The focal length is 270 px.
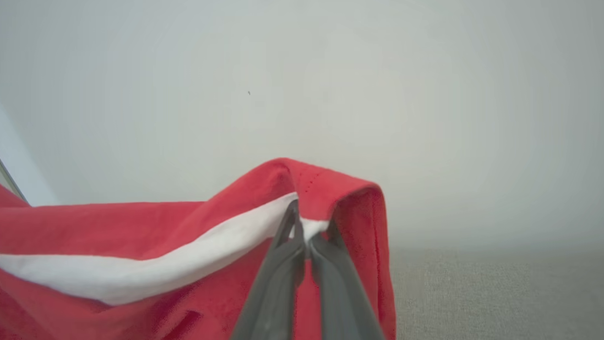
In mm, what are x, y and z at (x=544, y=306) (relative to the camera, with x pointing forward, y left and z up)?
(230, -239, -133)

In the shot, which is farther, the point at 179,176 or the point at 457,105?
the point at 179,176

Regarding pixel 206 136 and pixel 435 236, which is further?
pixel 206 136

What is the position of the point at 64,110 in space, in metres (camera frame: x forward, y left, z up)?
(0.799, 0.667, 0.166)

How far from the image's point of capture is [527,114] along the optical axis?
376 mm

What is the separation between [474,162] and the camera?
423mm

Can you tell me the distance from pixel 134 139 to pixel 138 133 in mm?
29

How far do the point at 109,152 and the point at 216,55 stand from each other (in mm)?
471

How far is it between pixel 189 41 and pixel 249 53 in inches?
5.40

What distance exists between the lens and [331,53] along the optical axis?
465mm

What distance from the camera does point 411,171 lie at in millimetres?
468

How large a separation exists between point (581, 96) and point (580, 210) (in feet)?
0.576

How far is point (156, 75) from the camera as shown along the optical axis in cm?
63.0

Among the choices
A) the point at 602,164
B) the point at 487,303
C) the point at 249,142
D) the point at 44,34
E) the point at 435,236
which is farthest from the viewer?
the point at 44,34

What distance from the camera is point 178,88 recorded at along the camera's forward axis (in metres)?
0.618

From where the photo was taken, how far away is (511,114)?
0.384 metres

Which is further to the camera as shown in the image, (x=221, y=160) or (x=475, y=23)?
(x=221, y=160)

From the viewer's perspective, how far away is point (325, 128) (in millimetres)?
509

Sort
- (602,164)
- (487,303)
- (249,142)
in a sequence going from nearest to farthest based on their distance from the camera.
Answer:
(487,303) < (602,164) < (249,142)

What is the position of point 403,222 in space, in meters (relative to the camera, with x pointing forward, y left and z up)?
(0.503, -0.197, -0.102)

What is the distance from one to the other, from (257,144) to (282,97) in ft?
0.376

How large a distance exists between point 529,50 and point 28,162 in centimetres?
136.8

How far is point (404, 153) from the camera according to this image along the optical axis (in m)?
0.464
